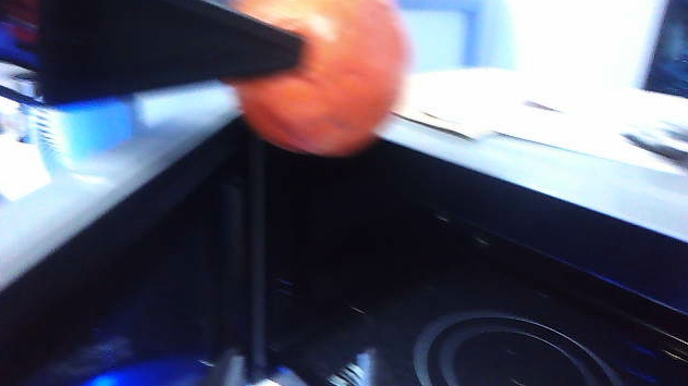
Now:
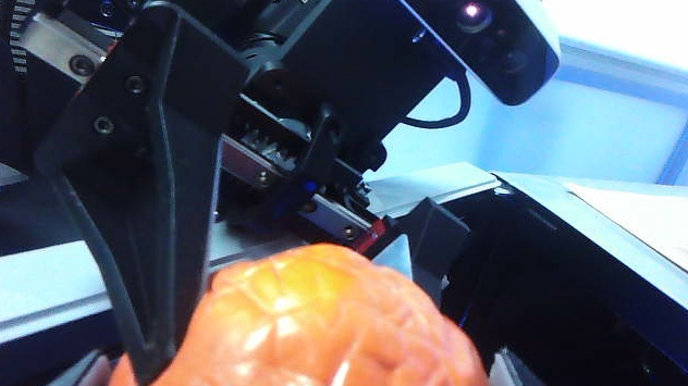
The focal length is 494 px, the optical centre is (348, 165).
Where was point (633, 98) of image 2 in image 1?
[418, 13]
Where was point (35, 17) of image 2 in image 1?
moved
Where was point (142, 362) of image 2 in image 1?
on the gripper
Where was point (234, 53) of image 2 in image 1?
moved
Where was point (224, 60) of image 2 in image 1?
moved
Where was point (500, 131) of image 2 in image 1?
hidden
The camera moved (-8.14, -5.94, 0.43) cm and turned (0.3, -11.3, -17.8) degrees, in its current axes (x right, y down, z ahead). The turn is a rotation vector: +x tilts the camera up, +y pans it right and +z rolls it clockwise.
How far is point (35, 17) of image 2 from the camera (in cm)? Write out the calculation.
Match in image 1: it moved, so can't triangulate
Depth by eye ~ 13.7 cm
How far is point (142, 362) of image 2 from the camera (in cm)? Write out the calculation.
Match in image 1: it moves with the camera, so can't triangulate
Depth by eye ~ 8.5 cm
